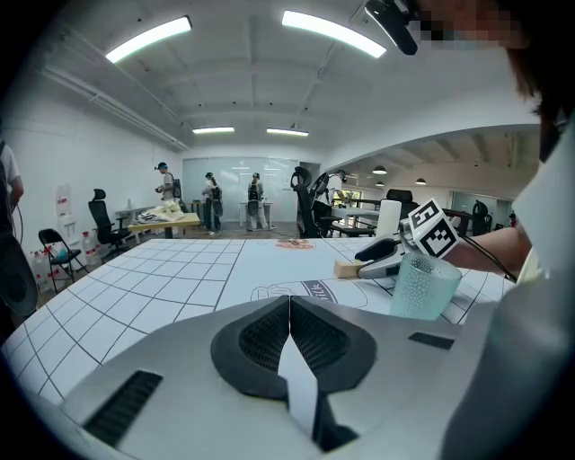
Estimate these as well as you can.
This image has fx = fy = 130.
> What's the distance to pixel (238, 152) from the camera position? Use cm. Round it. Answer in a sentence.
From the lens, pixel (238, 152) is about 441 cm away.
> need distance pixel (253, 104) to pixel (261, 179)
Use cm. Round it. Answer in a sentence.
In the real scene, pixel (253, 104) and pixel (261, 179) are separated by 249 cm, point to point.
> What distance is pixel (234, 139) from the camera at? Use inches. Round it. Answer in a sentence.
Looking through the camera, pixel (234, 139) is about 168 in away.
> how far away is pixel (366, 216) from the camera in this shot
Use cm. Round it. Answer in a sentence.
The range from the camera to pixel (366, 216) is 256 cm.
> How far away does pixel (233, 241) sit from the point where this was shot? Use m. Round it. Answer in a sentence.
Pixel (233, 241) appears at a camera distance of 0.47 m.
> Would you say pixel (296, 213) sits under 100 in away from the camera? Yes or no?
No.
